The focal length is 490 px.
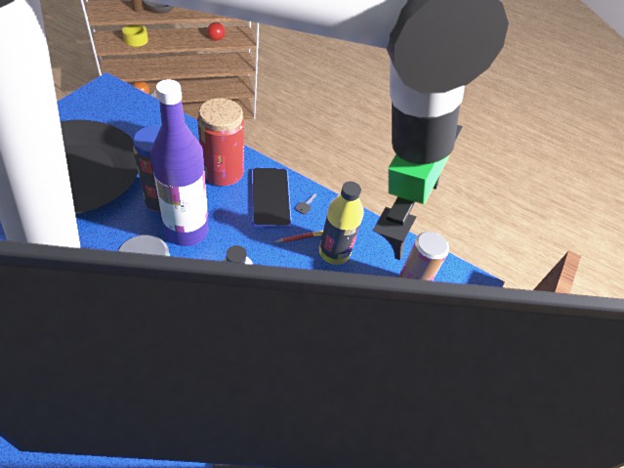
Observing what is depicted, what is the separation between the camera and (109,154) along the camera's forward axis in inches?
37.84

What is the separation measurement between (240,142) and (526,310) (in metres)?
0.713

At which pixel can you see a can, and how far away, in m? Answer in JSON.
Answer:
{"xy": [425, 257], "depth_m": 0.743}

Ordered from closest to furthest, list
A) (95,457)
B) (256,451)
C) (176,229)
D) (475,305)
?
(475,305)
(256,451)
(95,457)
(176,229)

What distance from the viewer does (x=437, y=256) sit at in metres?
0.740

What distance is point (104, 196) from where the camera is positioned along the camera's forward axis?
884 mm

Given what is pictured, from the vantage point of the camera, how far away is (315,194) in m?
0.965

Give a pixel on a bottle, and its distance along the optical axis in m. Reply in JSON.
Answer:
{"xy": [179, 171], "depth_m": 0.715}

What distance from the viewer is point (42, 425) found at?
1.394 ft

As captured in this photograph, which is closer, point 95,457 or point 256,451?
point 256,451

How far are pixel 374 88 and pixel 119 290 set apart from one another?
273.9 cm

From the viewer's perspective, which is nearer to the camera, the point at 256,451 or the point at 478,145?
the point at 256,451

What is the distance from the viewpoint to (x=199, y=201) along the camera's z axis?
0.790 m

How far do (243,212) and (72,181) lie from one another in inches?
12.60

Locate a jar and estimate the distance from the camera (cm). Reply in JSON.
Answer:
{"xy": [222, 141], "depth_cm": 85.8}

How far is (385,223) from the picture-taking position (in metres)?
0.453

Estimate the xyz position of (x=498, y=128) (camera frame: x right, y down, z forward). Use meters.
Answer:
(1.029, -0.582, 2.716)

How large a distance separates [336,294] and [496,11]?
0.694 ft

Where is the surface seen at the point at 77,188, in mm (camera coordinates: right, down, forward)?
(-429, -84, 902)

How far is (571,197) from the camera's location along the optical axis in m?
2.441

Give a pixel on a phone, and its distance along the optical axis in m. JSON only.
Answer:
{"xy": [270, 198], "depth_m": 0.937}
